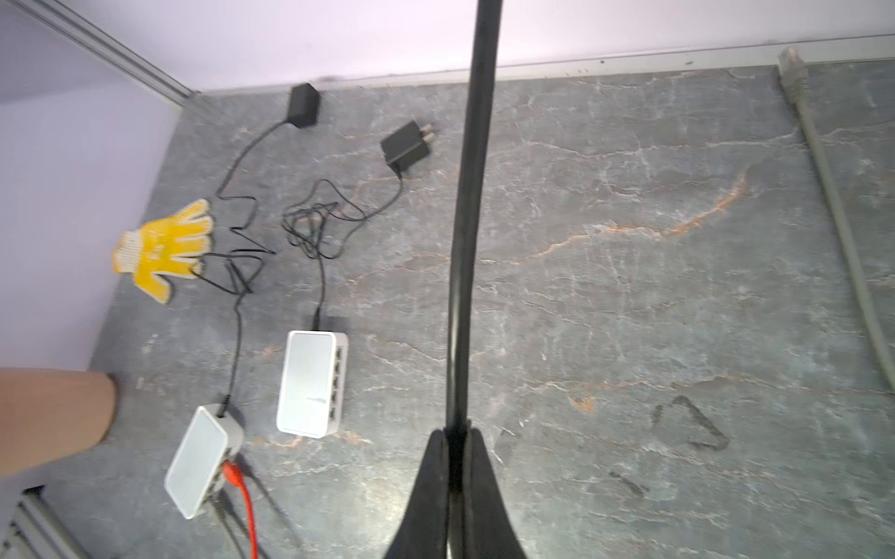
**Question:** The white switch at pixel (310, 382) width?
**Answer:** 7.6 centimeters

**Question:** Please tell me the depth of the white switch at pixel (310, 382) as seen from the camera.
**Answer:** 35.2 centimeters

